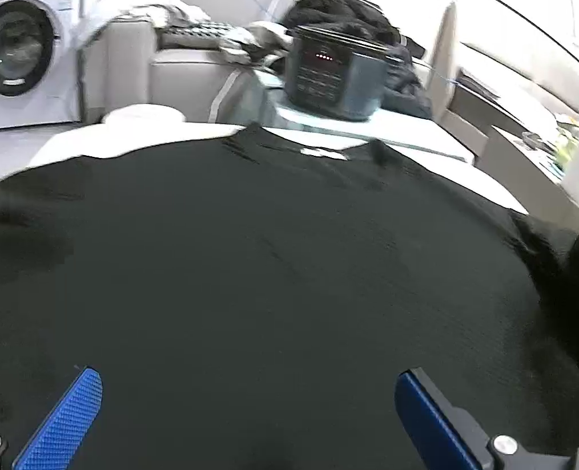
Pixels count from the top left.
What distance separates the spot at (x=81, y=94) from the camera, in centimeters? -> 146
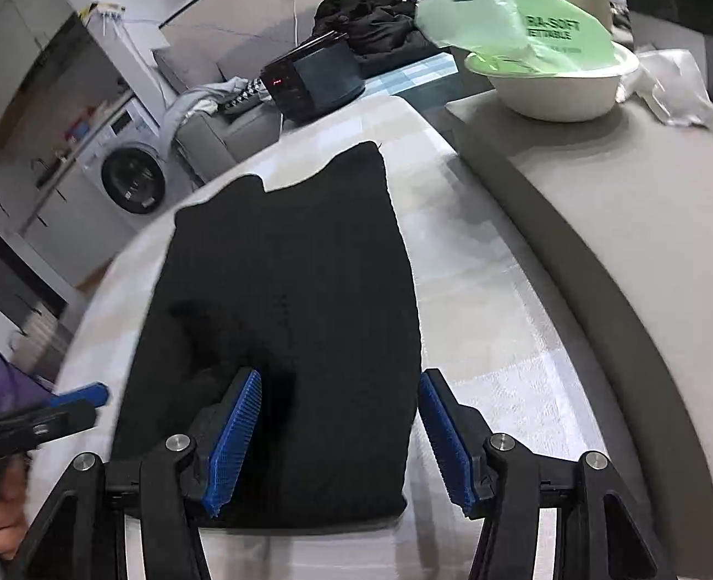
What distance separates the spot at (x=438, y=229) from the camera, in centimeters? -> 24
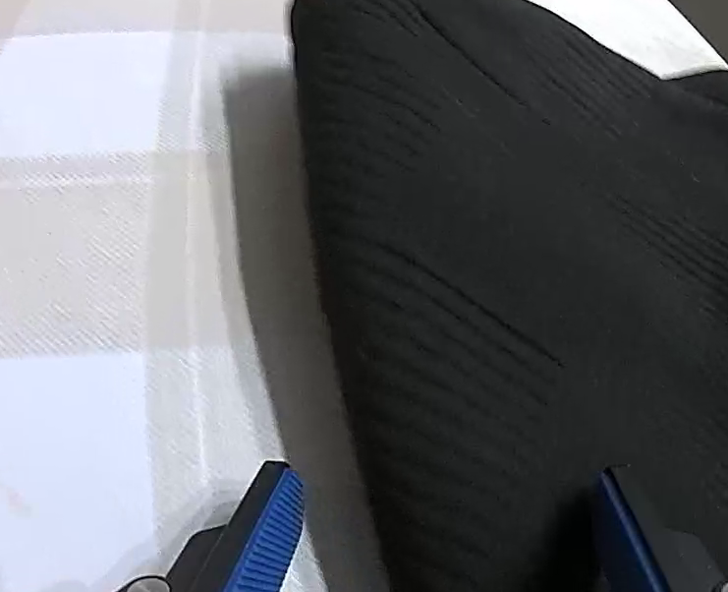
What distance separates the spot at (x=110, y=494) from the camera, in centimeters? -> 13
